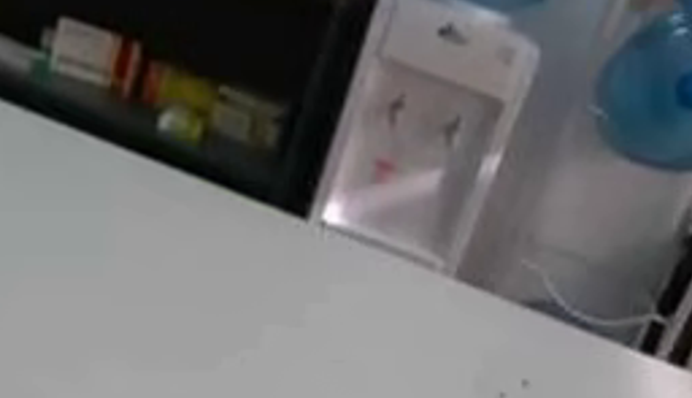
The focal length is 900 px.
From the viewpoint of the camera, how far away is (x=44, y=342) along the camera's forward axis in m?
0.447

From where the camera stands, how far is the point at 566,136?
1.825m

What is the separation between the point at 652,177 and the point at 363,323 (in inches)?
57.03

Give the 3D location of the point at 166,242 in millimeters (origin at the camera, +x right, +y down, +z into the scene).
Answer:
(-117, 29, 590)

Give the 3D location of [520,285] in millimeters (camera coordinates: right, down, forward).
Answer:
(363, 180, 1841)

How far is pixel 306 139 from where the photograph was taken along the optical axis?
1.942 m

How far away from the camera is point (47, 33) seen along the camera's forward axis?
198.0cm

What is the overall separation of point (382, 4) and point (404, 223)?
1.315 feet

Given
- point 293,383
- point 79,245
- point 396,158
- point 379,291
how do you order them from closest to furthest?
point 293,383 < point 79,245 < point 379,291 < point 396,158

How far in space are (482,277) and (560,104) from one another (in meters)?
0.388

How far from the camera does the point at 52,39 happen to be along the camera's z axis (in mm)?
1932

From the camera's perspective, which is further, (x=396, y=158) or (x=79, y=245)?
(x=396, y=158)

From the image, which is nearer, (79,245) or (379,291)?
(79,245)

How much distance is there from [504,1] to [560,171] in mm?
443

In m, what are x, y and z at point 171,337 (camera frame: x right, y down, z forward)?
(-0.095, 0.076, 0.489)

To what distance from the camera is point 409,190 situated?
5.450 ft

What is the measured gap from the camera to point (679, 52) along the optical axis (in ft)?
4.881

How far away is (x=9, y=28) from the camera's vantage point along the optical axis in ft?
6.759

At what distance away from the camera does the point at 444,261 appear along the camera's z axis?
5.456 ft

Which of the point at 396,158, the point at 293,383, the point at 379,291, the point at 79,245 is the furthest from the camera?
the point at 396,158

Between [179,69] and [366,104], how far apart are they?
21.70 inches

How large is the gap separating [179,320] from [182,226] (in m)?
0.125
